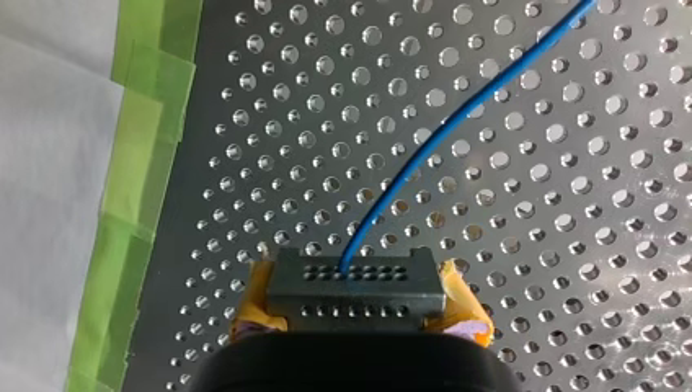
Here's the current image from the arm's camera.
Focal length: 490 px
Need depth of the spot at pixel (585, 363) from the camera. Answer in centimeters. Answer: Approximately 26.3 cm.
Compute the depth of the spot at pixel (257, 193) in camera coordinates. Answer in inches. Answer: Approximately 11.2 in.
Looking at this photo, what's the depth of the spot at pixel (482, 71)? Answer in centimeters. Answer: Approximately 23.9 cm.
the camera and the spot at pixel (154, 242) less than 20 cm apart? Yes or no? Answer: No.
